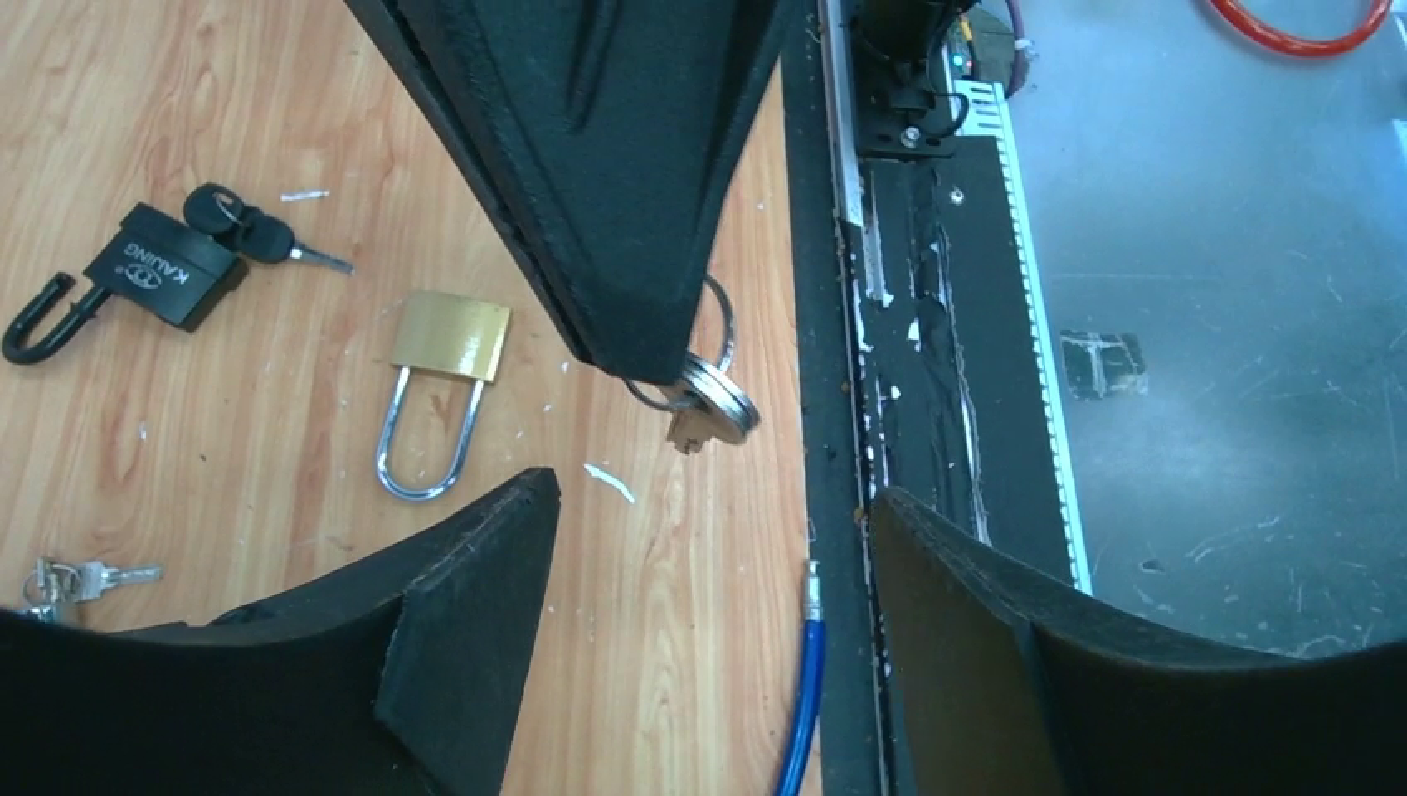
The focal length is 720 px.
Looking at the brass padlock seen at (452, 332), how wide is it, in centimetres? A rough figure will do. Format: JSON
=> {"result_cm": 5}
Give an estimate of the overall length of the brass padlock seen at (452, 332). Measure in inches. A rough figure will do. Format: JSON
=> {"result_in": 4}
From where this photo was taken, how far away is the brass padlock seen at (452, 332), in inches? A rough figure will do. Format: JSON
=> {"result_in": 15}
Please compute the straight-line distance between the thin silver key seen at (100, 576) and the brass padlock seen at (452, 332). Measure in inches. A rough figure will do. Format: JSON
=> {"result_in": 8}
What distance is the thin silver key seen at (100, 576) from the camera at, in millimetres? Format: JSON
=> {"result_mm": 344}
